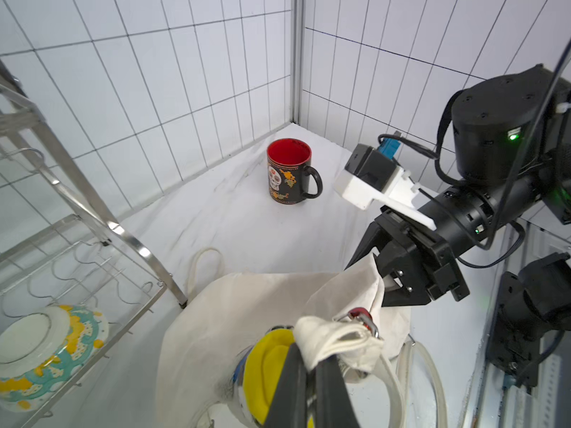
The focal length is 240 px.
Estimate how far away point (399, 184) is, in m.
0.182
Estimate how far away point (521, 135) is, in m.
0.159
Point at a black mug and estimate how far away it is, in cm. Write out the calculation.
Location: (288, 152)
Endpoints: (268, 176), (310, 165)
Apparent size = sqrt((310 - 268)^2 + (176 - 165)^2) = 43 px
True size: about 9.4 cm
Distance = focal length * true size / apparent size = 240 * 9.4 / 43 = 52.5 cm
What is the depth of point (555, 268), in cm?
34.5
